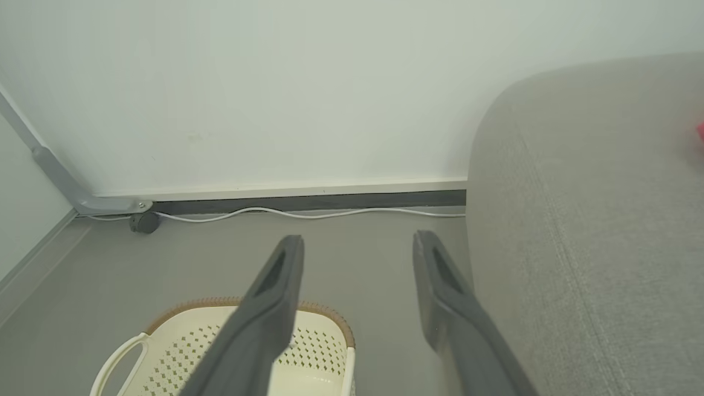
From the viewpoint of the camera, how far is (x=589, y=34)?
0.53 meters

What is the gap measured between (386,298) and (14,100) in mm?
858

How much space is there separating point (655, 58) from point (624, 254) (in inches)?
13.10

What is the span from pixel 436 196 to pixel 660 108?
1.572 ft

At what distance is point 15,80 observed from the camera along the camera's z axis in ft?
2.33

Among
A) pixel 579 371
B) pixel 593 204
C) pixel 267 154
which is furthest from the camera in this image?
pixel 267 154

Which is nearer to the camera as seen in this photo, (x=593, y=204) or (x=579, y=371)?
(x=579, y=371)

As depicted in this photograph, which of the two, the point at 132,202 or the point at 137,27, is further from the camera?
the point at 132,202

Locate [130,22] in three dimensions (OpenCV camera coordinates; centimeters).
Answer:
(-37.8, -29.9, 60.6)

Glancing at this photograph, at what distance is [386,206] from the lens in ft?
2.64

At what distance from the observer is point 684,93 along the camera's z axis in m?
0.32

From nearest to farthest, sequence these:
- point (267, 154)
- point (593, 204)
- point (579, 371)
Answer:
1. point (579, 371)
2. point (593, 204)
3. point (267, 154)

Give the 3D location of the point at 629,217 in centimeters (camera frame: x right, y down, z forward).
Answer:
(18.3, 1.3, 24.2)

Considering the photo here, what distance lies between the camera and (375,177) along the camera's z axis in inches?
30.96

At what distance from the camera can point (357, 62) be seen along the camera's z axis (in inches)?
24.03

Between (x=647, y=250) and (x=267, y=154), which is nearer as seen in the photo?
(x=647, y=250)

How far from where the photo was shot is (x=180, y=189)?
0.87 metres

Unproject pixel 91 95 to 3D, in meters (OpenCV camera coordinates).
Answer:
(-0.521, -0.204, 0.716)

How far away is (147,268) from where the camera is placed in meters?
0.78

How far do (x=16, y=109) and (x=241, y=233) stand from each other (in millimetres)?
537

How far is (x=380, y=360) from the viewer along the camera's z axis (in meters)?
0.55

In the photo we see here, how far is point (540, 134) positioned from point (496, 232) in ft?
0.34
